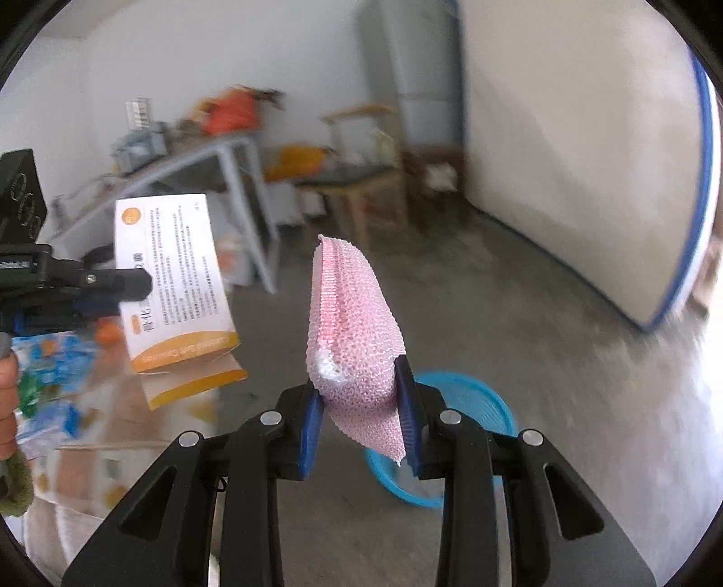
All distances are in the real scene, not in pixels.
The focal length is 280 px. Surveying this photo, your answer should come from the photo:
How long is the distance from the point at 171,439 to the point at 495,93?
1751 millimetres

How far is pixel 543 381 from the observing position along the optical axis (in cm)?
62.9

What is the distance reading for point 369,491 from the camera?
50.8cm

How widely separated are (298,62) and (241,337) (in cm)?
206.1

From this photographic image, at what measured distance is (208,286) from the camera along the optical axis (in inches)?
6.27

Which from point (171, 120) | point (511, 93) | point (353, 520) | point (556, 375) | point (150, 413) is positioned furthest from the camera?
point (171, 120)

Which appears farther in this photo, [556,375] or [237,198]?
[237,198]

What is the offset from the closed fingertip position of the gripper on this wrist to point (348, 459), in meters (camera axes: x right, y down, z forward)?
(-0.024, 0.343, 0.452)

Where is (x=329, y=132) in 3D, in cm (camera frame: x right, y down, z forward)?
(-23.6, -136.1, 198.1)

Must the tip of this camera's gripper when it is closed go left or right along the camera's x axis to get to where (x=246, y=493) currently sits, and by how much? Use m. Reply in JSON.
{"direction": "left", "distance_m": 0.026}

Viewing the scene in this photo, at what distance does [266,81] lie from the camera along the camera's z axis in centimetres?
157.7

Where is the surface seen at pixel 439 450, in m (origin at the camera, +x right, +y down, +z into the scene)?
(0.022, 0.041, 0.065)

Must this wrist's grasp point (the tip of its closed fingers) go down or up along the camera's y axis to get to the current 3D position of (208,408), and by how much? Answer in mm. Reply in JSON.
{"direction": "down", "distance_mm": 66}

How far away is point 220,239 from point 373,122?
6.615 ft

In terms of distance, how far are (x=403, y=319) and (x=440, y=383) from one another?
1.502 feet

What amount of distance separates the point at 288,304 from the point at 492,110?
147.9cm

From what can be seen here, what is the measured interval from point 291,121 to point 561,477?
2396mm

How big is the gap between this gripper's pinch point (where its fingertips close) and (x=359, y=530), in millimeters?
542

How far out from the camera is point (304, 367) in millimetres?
862

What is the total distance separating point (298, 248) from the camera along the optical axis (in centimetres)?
157.3

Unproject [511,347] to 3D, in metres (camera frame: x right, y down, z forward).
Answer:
(0.466, 0.148, 0.751)

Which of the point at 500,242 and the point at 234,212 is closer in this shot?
the point at 500,242

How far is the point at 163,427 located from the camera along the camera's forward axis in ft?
0.600

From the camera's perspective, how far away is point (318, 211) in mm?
1799

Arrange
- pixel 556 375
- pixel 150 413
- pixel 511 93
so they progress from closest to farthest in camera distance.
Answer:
1. pixel 150 413
2. pixel 556 375
3. pixel 511 93

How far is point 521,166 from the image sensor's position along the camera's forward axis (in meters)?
1.094
